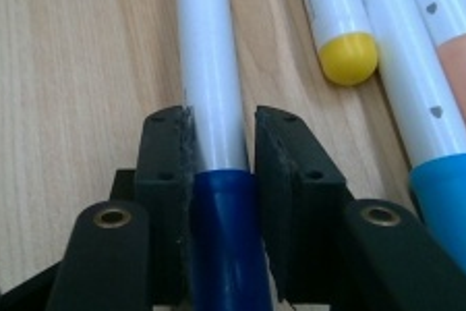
Q1. Given the blue-capped marker at column 454, row 187, is the yellow cap at column 346, row 54 left or right of it in the image?
(A) right (B) left
A1. B

Q2. The yellow cap at column 346, row 54 stays where it is. Does the blue-capped marker at column 454, row 187 need to move up or down in the image to get there?
(A) up (B) down
A2. A

Q3. Does the yellow cap at column 346, row 54 measure narrower than 1 inch?
(A) Yes (B) No
A3. A

